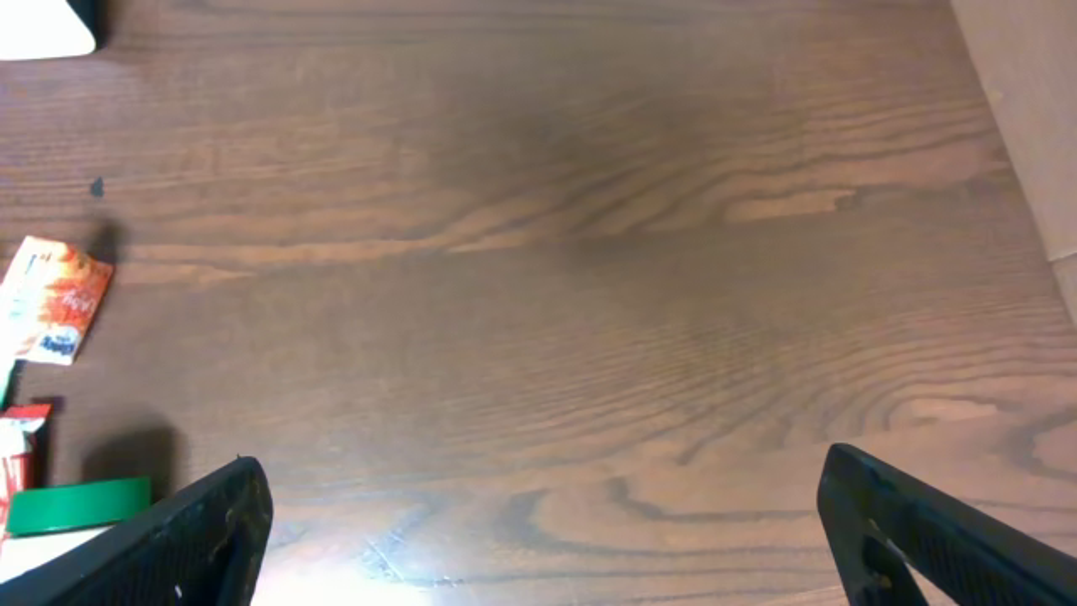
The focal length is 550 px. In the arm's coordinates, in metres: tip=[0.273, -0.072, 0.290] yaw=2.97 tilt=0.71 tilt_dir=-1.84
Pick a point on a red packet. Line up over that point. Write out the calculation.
Red packet: pixel (24, 418)
Going straight down, the gripper lands at: (500, 468)
Gap right in the image ~ -0.311 m
Gap up in the image ~ 0.029 m
Image right, in the arm's axes = (cos(yaw), sin(yaw)) = (cos(2.97), sin(2.97)) = (-0.985, 0.171)
Image up, in the arm's axes = (-sin(yaw), cos(yaw)) = (-0.171, -0.985)
Move = gap right * image right + gap up * image up = -0.311 * (-0.985, 0.171) + 0.029 * (-0.171, -0.985) = (0.301, -0.082) m
New position = tip + move = (0.273, -0.072) + (0.301, -0.082) = (0.574, -0.154) m
Distance to move = sqrt(0.301**2 + (-0.082)**2) = 0.312 m
Lined up before moving (within 0.02 m)? 0.312 >= 0.02, so no
